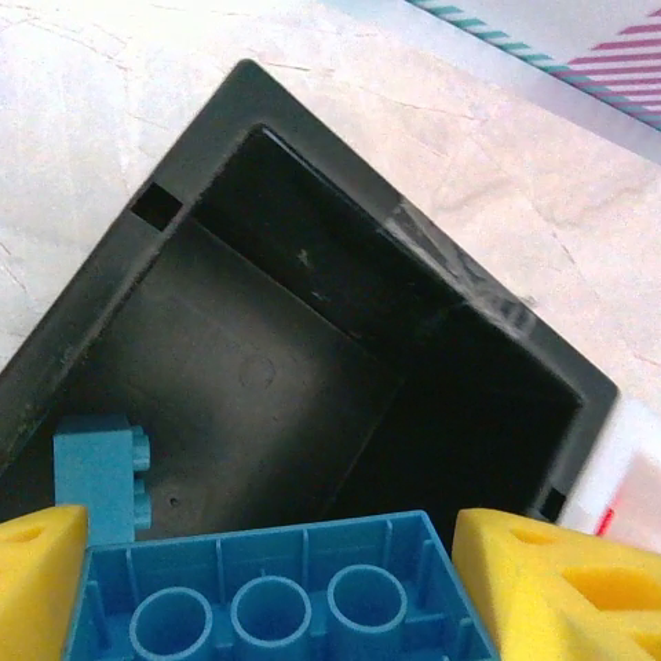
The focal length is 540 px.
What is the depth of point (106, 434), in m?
0.125
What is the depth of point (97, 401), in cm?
16.4
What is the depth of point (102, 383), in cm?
16.5
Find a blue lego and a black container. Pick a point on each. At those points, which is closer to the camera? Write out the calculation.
Blue lego: at (355, 588), depth ≈ 8.7 cm
Black container: at (313, 354), depth ≈ 18.7 cm
Depths: 8.7 < 18.7
Closer: blue lego
